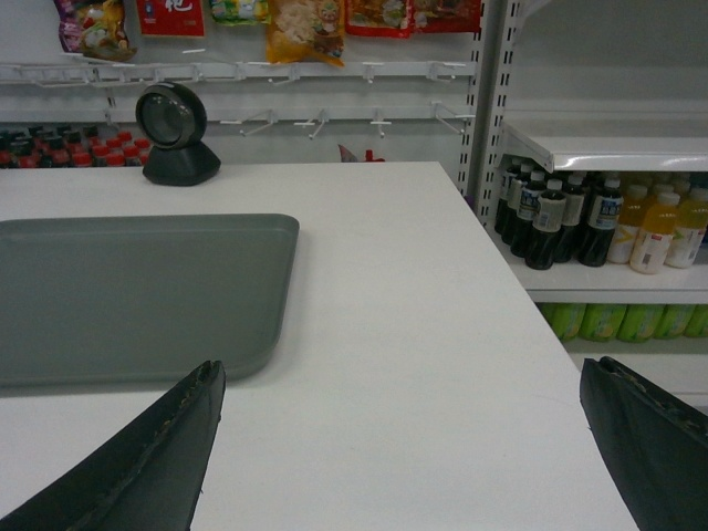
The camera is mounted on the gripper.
I need to know whether the tray is less than 500 mm from the hand's fingertips. Write 1 for yes and 0 for no.
1
